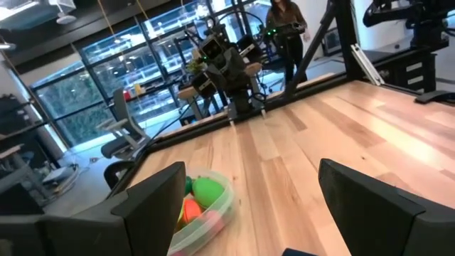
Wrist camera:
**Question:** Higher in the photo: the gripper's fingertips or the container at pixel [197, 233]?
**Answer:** The gripper's fingertips.

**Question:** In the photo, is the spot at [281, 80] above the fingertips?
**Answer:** Yes.

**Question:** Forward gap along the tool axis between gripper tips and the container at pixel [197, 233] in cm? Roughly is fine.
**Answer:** 14 centimeters.

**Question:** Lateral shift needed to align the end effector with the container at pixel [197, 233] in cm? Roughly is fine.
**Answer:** Left: 5 centimeters.

